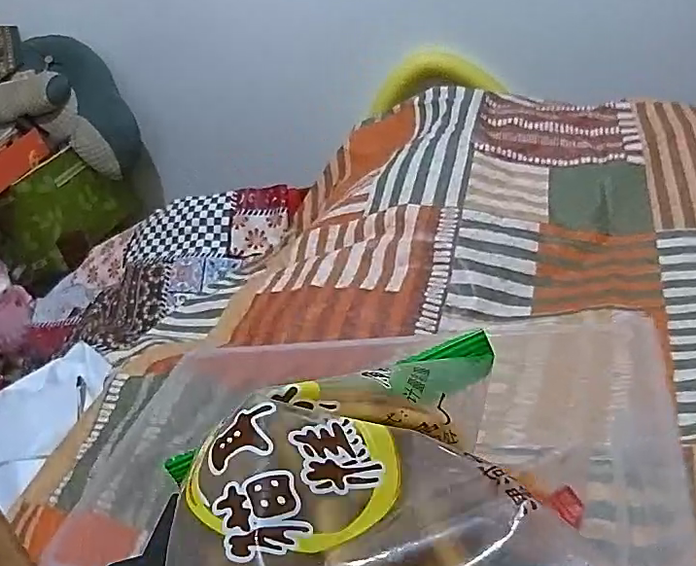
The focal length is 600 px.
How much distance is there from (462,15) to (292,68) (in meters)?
0.47

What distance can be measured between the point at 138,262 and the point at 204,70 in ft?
2.49

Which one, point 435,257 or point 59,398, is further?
point 59,398

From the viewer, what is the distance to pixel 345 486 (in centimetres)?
8.0

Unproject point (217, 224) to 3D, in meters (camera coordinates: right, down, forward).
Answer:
(-0.233, -0.109, 1.064)

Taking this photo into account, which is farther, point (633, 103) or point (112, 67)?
point (112, 67)

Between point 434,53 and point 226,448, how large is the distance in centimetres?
149.2

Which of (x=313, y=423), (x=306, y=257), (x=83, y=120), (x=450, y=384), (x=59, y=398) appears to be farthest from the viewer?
(x=83, y=120)

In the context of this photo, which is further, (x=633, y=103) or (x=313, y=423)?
(x=633, y=103)

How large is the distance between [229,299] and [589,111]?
49.1 centimetres

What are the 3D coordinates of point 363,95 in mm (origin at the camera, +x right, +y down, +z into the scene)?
(42, -497, 1543)

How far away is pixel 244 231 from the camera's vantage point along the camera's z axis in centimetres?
105.0

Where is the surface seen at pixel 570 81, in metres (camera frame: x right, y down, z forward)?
(0.550, -0.516, 1.377)

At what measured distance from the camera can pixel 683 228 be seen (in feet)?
1.67

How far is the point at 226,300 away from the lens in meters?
0.61

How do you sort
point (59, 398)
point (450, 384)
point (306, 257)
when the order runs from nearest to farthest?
point (450, 384) < point (306, 257) < point (59, 398)

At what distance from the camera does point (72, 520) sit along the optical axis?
346 mm

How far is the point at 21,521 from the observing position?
385 millimetres

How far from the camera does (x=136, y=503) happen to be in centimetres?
34.3

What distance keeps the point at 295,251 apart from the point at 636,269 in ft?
1.14

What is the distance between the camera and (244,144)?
5.601ft

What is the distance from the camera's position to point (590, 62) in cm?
133.4

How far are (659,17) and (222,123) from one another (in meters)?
1.22
